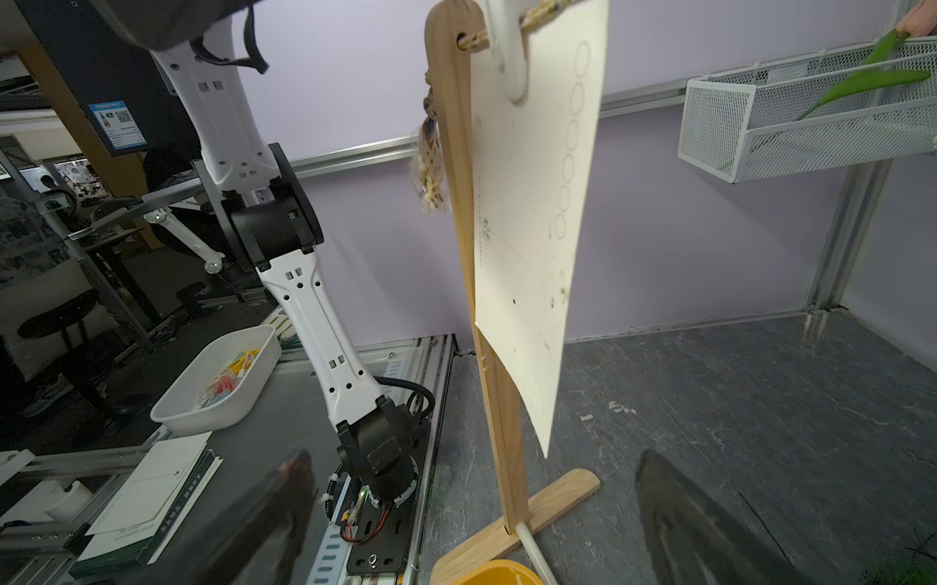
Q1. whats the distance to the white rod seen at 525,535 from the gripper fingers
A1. 341 millimeters.

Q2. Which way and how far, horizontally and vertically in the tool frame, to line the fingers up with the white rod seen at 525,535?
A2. Right: 58 millimeters, down: 303 millimeters.

